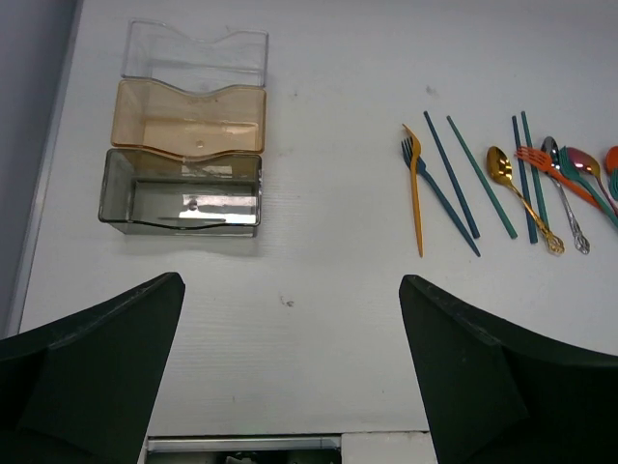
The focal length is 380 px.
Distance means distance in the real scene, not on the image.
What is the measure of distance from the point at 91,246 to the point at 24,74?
217 millimetres

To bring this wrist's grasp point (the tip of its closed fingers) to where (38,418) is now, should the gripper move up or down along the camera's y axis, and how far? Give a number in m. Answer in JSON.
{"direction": "down", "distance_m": 0.017}

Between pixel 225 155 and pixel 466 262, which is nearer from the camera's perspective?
pixel 225 155

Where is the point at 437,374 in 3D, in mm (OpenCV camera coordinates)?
(38, 39, 107)

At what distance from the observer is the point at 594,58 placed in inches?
22.55

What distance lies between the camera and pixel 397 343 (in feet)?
1.428

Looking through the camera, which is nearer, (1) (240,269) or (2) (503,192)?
(1) (240,269)

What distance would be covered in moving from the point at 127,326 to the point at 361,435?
373 mm

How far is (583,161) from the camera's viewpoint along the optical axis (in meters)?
0.513

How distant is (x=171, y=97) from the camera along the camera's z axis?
0.435m

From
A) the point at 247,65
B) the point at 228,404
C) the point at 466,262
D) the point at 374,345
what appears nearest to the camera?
the point at 228,404

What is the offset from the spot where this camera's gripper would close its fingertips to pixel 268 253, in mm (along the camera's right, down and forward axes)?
(-37, 2, 294)

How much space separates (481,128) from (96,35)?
0.531 metres

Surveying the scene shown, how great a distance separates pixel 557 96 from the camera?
1.798 ft

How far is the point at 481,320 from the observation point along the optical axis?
0.094 meters

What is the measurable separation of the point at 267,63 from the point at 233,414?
436 mm

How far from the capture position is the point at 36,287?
0.407 metres

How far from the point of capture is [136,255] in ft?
1.400

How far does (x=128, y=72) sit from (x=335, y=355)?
1.408 ft

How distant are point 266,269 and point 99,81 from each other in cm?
31.9

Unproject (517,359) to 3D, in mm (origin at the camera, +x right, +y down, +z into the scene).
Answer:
(39, 22, 68)

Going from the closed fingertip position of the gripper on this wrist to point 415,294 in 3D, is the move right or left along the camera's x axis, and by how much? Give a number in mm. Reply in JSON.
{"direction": "right", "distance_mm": 43}

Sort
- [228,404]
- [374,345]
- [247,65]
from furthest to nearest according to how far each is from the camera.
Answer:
[247,65], [374,345], [228,404]

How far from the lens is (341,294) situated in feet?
1.450

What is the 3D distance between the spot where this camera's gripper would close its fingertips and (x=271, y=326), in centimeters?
28.9

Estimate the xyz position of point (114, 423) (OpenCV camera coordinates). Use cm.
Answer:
(-5.0, 4.9, 9.8)

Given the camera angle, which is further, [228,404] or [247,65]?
[247,65]
